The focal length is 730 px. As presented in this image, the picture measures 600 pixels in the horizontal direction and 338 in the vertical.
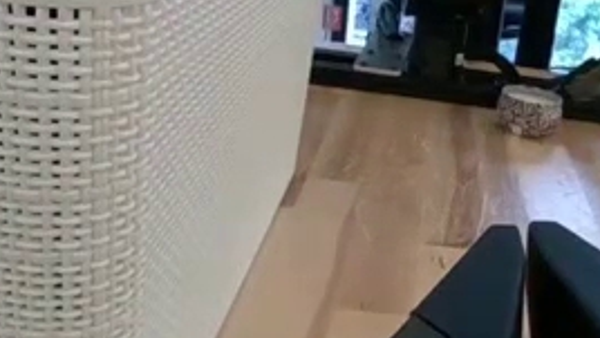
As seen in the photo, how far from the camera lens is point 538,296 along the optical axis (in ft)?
0.274

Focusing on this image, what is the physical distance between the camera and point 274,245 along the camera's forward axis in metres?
0.488

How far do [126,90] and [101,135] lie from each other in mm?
14

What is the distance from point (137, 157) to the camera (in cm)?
21.6

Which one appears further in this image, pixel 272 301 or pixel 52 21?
pixel 272 301

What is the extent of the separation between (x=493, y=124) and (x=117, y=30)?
2.005 feet

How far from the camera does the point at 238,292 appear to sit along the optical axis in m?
0.438

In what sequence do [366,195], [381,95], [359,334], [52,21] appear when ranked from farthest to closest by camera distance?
[381,95], [366,195], [359,334], [52,21]

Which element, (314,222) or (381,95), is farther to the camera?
(381,95)

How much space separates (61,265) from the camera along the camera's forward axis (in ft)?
0.721

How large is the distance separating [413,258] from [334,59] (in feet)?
1.411

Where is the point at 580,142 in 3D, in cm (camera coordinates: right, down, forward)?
(29.3, -2.7, 72.0)

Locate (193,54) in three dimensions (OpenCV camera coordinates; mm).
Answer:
(-32, -36, 239)

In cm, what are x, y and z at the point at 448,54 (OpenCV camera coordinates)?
(16.3, -12.4, 77.3)

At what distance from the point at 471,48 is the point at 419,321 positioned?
79.4 cm

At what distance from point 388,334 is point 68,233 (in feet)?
0.760

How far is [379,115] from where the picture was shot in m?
0.744

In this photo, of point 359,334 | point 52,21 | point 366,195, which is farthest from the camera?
point 366,195

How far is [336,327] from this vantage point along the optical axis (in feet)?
1.340

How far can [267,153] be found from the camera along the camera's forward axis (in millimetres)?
431

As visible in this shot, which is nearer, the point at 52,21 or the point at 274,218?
the point at 52,21

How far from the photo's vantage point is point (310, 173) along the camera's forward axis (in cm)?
59.8

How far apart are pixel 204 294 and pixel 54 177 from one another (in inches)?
5.88
